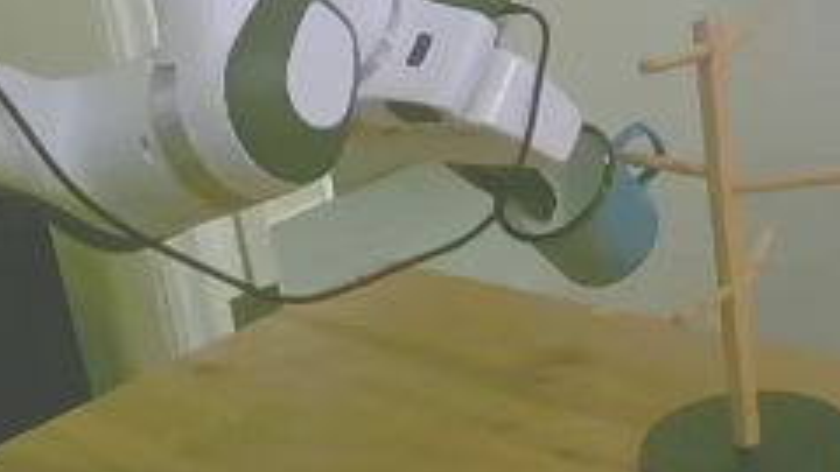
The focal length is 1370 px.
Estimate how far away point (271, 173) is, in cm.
67.4
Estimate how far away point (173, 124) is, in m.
0.672
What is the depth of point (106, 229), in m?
0.726
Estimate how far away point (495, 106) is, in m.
0.774
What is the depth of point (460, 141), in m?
0.835
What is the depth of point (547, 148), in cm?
79.6
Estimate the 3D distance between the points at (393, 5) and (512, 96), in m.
0.086
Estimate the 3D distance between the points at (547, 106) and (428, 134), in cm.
9.0
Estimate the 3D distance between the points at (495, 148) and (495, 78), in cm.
6.1
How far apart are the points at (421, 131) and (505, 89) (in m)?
0.088
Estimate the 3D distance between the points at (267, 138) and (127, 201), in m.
0.096
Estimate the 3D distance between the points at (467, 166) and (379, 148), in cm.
5.9
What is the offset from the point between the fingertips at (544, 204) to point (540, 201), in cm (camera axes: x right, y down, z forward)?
-0.2, -0.4, -1.8
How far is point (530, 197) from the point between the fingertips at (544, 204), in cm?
3.2
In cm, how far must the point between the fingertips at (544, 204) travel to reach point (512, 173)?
6.0
